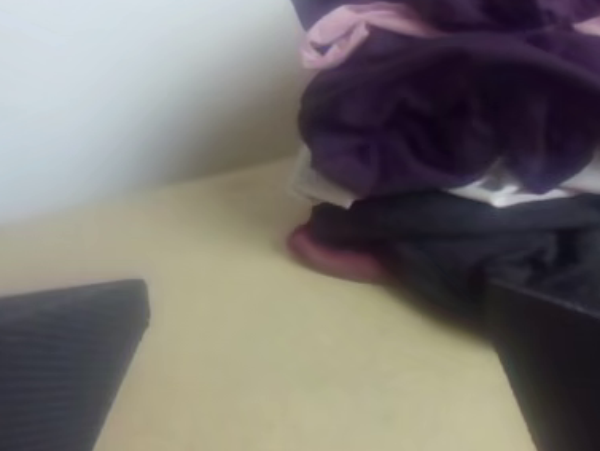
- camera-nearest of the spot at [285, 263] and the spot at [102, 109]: spot at [285, 263]
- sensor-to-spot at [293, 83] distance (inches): 25.9
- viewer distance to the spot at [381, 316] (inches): 12.6
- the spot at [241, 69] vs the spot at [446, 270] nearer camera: spot at [446, 270]
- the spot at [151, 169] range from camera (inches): 27.5
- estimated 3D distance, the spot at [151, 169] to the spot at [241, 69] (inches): 7.0
